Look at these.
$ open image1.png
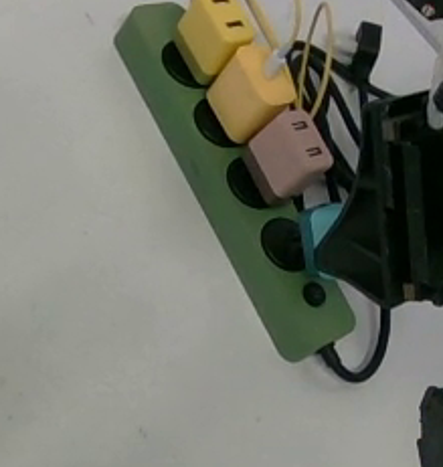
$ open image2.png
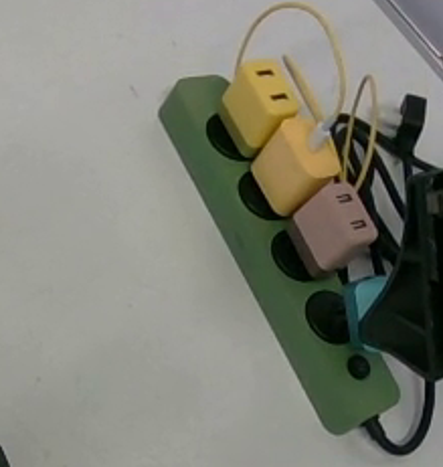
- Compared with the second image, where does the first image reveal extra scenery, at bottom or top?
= bottom
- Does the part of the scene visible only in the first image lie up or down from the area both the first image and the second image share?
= down
